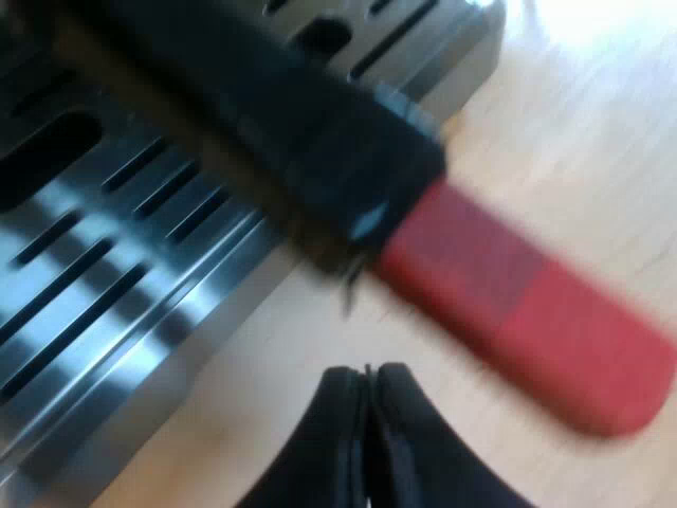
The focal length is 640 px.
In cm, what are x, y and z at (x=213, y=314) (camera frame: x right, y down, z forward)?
(-4.8, 1.6, 23.2)

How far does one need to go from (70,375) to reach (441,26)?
0.711 feet

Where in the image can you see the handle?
(264,127)

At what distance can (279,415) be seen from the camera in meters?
0.273

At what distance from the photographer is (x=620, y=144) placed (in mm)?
366

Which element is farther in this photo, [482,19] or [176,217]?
[482,19]

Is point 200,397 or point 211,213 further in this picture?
point 200,397

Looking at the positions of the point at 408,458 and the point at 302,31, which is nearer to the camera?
the point at 408,458

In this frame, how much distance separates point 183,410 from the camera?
0.878 ft

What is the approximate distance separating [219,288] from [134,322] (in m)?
0.031

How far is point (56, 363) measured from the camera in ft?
0.692

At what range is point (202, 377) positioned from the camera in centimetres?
27.4

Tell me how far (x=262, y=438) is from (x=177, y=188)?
0.108m

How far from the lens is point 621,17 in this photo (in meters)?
0.409

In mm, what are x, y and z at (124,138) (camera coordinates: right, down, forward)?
(-85, -50, 246)

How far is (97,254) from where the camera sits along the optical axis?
227 millimetres

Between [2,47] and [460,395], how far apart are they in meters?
0.235

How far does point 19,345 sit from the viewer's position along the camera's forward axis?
0.211m
